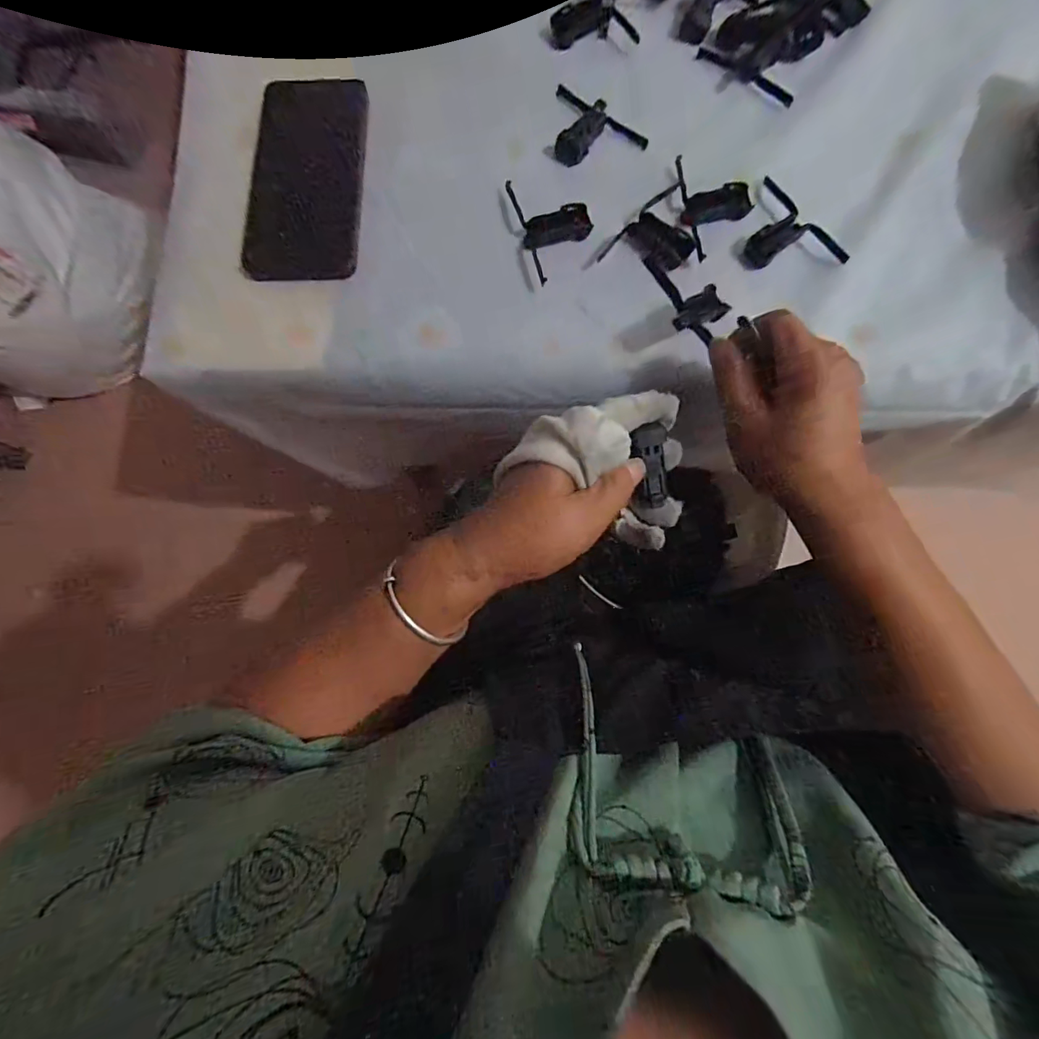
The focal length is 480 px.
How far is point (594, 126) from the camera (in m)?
0.354
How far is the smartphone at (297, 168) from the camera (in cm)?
35.5
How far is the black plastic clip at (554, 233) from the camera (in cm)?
34.2
